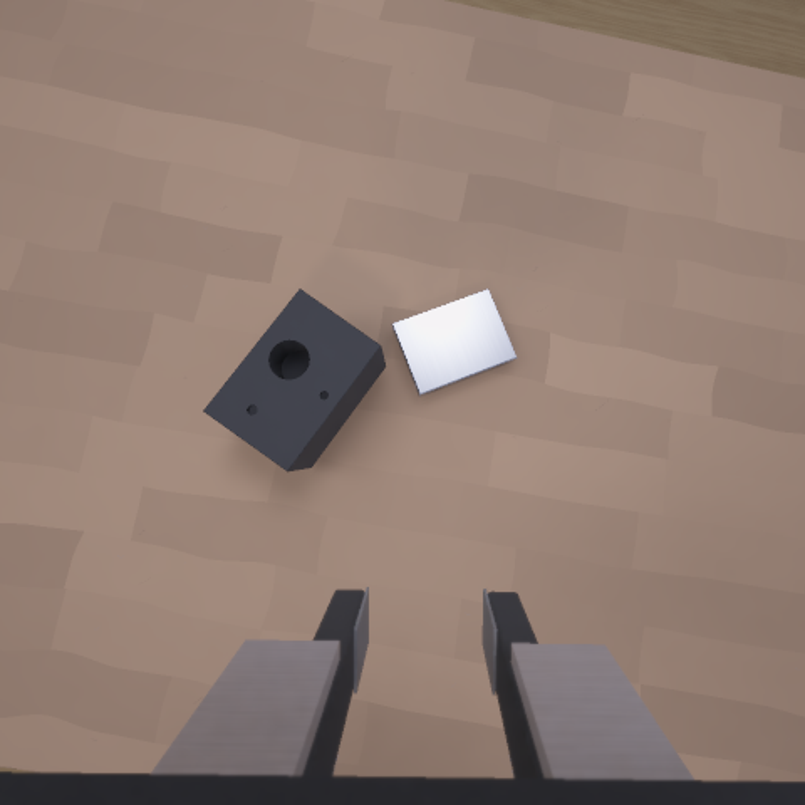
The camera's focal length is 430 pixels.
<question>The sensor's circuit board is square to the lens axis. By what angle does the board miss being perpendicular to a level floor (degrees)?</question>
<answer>~83°.</answer>
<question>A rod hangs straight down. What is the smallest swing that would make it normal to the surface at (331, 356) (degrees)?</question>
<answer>~0°.</answer>
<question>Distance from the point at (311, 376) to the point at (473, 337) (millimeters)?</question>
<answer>~111 mm.</answer>
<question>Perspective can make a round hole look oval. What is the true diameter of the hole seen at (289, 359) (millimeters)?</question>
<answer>~22 mm.</answer>
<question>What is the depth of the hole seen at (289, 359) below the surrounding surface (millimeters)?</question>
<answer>~24 mm.</answer>
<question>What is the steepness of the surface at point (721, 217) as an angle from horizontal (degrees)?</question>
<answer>~0°.</answer>
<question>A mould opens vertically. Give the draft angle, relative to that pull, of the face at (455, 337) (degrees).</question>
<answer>~90°.</answer>
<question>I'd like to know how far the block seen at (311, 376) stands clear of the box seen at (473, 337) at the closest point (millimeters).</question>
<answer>~13 mm.</answer>
